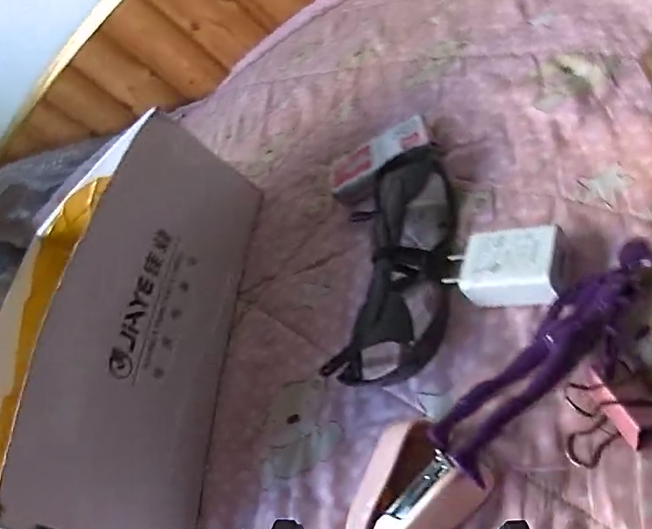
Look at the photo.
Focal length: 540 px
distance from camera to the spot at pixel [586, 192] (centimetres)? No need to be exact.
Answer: About 23 cm from the camera.
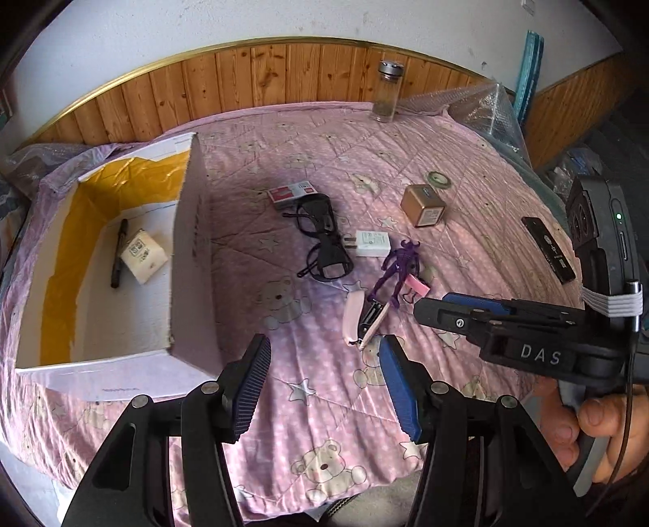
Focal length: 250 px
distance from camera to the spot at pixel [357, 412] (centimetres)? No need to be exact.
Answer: About 21 cm from the camera.
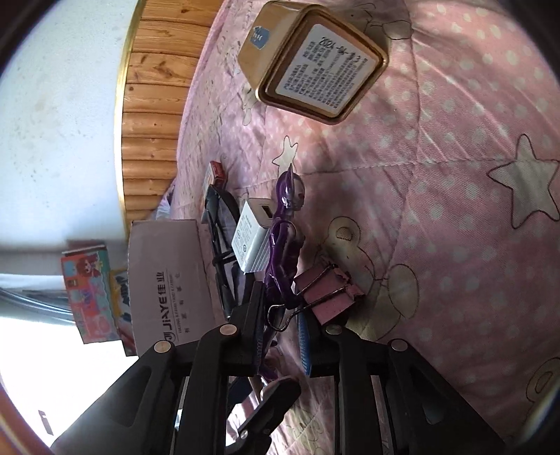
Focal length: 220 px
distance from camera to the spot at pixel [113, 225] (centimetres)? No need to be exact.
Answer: About 80 cm from the camera.
